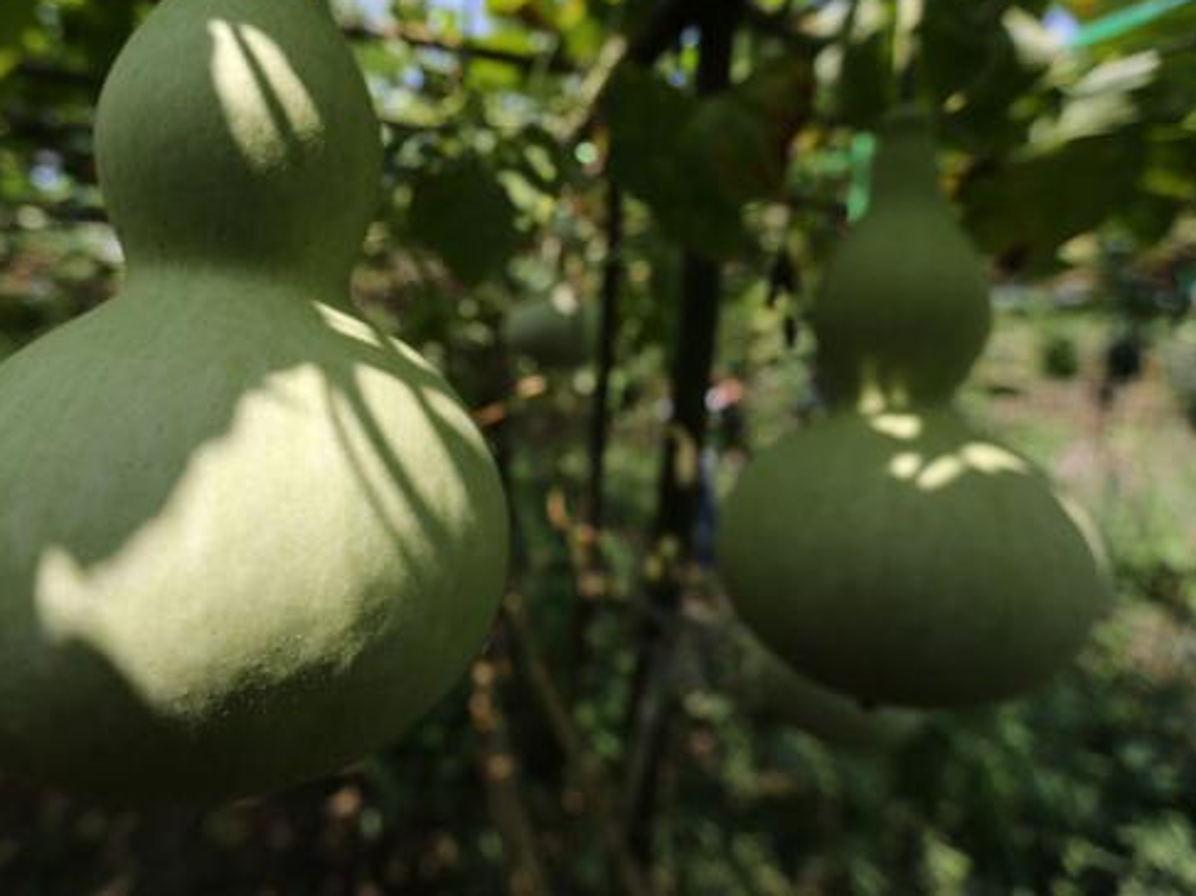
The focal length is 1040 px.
How long is the large green gourd at pixel (909, 486) in actual size? In centimetres, please. Tell me briefly.
Approximately 30.6 cm.

How wide does the large green gourd at pixel (909, 486) measure? In centimetres, please. Tell me briefly.
Around 16.8 cm, I'd say.

Guess how far the green leaf at pixel (1056, 195) is from the lens. In centimetres, please. Tell me briefly.
About 69.6 cm from the camera.

